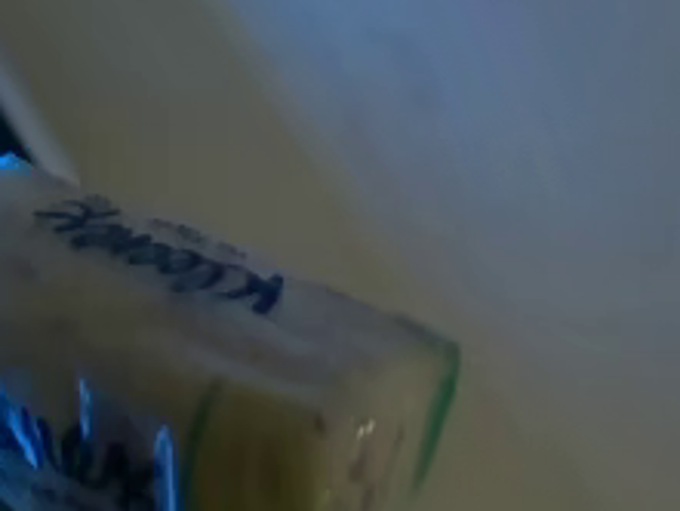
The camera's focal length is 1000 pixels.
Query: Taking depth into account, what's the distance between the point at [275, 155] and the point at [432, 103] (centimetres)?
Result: 3.1
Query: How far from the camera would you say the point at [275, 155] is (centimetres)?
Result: 18.8
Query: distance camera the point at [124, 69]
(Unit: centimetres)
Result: 18.5
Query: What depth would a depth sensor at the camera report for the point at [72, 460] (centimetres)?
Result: 7.8
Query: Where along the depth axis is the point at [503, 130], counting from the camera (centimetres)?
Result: 17.6
